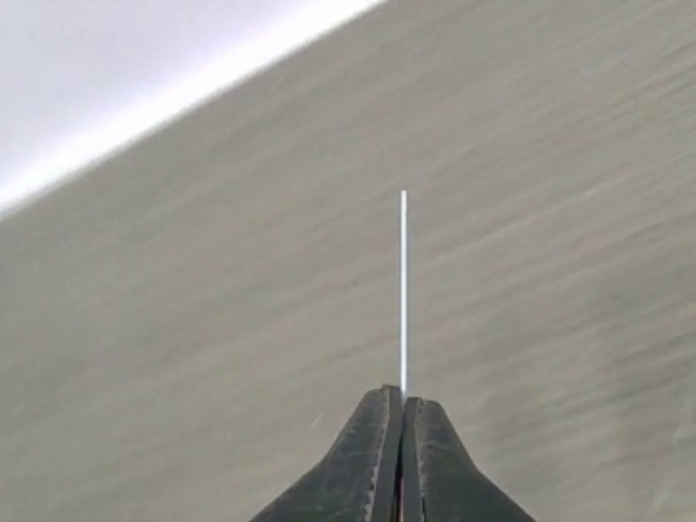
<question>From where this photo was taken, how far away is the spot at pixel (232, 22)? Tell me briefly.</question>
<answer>588 mm.</answer>
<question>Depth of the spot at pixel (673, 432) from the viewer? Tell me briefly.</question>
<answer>Around 331 mm.</answer>
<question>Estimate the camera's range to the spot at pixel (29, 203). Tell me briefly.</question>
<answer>The camera is 703 mm from the spot at pixel (29, 203).</answer>
